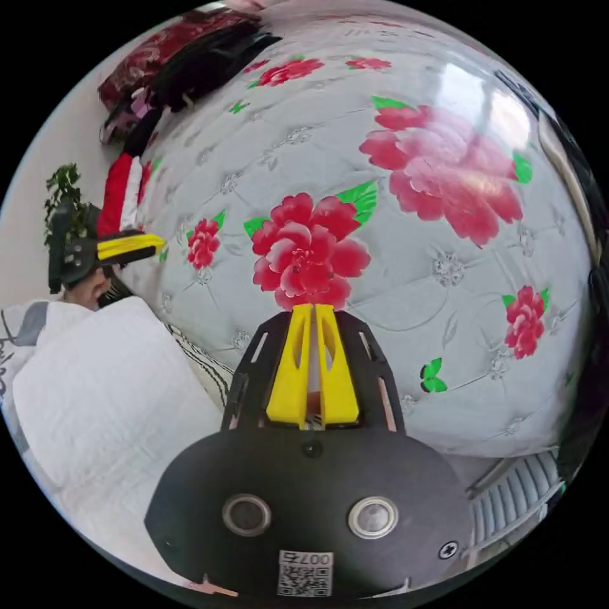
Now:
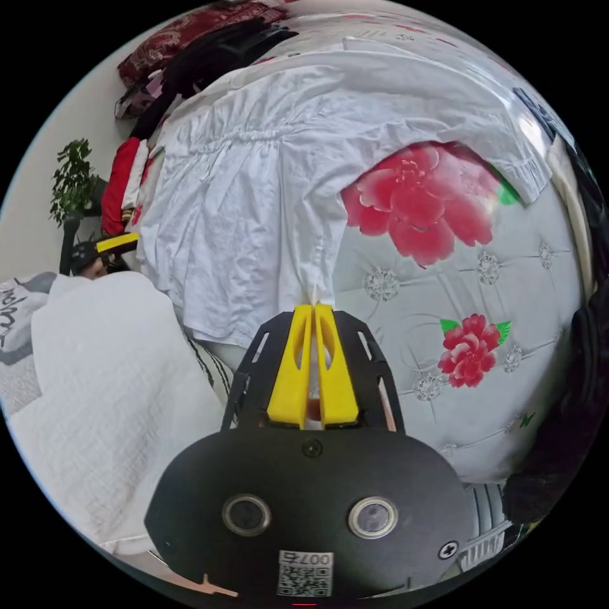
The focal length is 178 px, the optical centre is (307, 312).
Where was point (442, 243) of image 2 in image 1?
moved
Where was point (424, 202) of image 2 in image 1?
moved
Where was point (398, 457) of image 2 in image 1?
on the gripper
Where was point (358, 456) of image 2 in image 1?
on the gripper
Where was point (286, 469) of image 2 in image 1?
on the gripper
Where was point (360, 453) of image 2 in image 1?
on the gripper
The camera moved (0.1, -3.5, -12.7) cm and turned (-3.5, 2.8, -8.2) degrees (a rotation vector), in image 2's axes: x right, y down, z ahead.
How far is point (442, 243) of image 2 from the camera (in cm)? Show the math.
Same point in image 1: it moved, so can't triangulate
Estimated depth ≈ 14.3 cm
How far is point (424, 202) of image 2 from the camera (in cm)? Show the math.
Same point in image 1: it moved, so can't triangulate
Estimated depth ≈ 14.3 cm
